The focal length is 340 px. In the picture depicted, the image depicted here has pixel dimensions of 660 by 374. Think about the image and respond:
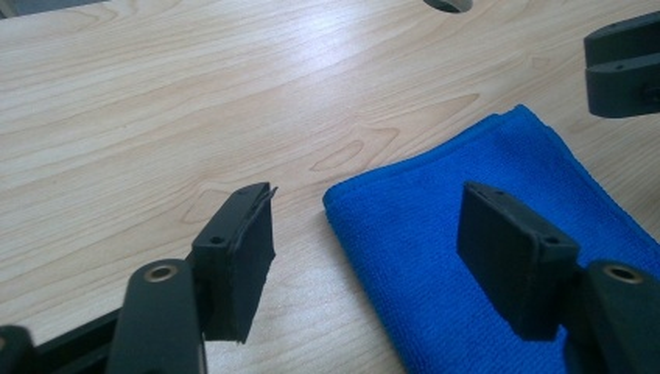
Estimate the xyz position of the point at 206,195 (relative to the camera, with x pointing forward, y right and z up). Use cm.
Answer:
(16.7, -6.2, -0.4)

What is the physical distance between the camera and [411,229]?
16.1 cm

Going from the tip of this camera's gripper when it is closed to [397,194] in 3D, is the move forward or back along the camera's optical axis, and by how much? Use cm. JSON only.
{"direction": "forward", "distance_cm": 5.5}

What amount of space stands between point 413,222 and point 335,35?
0.514 feet

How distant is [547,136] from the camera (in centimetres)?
18.8

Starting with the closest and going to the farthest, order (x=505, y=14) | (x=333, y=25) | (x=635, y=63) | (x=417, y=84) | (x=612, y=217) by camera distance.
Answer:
(x=635, y=63) < (x=612, y=217) < (x=417, y=84) < (x=333, y=25) < (x=505, y=14)

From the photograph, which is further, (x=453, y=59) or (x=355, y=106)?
(x=453, y=59)

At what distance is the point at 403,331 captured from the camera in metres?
0.14

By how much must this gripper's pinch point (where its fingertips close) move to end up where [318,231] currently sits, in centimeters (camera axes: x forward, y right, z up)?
(5.1, -1.6, -1.4)

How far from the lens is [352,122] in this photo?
0.669 feet

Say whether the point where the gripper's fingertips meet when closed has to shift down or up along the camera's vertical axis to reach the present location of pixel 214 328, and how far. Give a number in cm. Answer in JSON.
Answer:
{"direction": "down", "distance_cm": 2.3}

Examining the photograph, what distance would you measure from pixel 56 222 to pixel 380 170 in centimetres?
15.3

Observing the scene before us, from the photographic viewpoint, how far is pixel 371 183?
0.17m

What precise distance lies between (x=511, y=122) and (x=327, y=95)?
0.11 metres

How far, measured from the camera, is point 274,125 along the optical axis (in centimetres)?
19.6

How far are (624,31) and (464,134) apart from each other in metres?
0.08

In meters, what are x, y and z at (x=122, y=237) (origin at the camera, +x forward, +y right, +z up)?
(0.152, -0.094, -0.023)

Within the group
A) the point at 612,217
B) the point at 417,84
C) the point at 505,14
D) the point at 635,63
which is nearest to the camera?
the point at 635,63

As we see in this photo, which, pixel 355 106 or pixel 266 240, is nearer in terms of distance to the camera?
pixel 266 240

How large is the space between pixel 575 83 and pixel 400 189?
18.6 centimetres

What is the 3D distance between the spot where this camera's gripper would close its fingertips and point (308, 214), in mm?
59

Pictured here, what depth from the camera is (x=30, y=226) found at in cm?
14.9

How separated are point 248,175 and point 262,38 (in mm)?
114

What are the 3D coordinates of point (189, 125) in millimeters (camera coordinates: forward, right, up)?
(189, -79, 35)

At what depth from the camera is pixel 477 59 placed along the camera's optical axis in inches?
9.87

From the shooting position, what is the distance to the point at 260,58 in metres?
0.22

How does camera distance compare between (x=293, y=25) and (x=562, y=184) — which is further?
(x=293, y=25)
